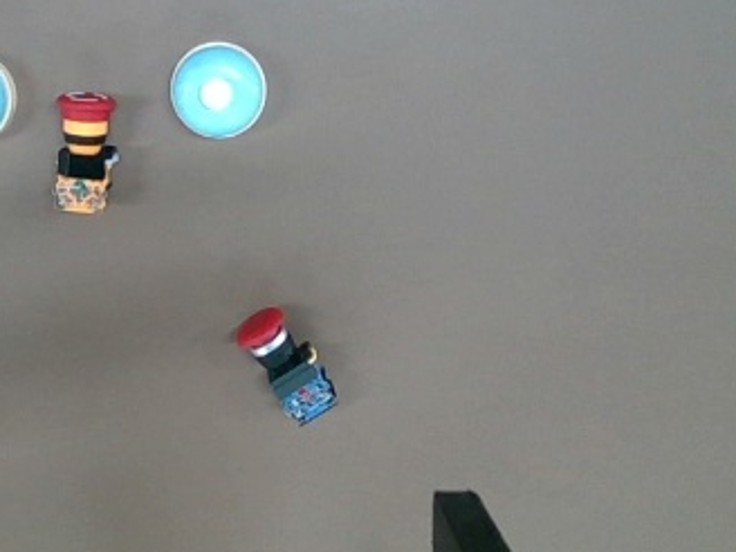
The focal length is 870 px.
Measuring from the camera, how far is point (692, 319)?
2.168 ft

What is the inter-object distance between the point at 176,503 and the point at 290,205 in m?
0.243

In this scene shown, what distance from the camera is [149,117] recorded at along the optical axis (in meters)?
0.571

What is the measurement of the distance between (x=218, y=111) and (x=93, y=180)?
0.319 feet

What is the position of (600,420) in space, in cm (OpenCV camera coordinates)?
(16.5, 10.3, 67.5)

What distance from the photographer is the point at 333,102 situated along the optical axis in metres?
0.584

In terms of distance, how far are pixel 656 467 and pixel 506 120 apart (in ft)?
0.937

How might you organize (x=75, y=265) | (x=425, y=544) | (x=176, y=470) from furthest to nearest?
(x=425, y=544), (x=176, y=470), (x=75, y=265)

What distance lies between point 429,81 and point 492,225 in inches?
4.33

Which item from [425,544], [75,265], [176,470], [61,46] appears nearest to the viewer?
[61,46]

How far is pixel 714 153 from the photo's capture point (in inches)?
24.71

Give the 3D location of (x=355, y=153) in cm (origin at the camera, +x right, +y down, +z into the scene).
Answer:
(-0.9, -8.4, 59.6)

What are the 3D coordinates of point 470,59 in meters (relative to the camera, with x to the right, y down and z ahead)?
(0.067, -0.146, 0.588)

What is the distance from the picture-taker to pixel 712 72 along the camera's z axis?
611 millimetres

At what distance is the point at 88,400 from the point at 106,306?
74 mm

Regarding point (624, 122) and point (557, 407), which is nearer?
point (624, 122)

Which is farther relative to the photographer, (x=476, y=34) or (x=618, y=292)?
(x=618, y=292)

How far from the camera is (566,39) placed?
1.943 feet

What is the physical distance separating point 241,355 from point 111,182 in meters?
0.155

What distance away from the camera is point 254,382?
2.081 feet

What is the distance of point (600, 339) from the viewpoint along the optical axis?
2.156ft

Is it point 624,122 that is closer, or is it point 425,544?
point 624,122

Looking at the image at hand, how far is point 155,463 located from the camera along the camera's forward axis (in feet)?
2.108
